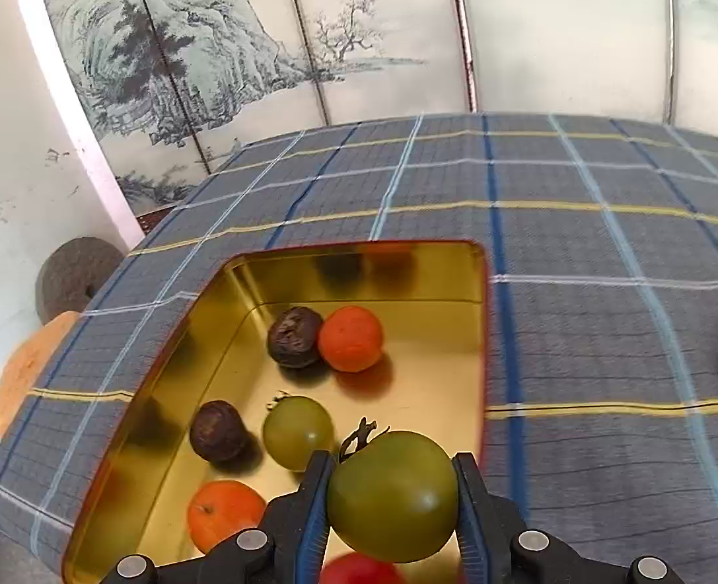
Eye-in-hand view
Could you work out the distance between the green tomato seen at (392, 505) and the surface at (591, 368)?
0.166 m
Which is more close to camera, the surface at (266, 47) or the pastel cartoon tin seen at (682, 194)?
no pastel cartoon tin in view
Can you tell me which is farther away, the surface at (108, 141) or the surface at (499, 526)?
the surface at (108, 141)
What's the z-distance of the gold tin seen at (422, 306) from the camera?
0.264 m
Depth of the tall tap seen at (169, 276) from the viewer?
not in this picture
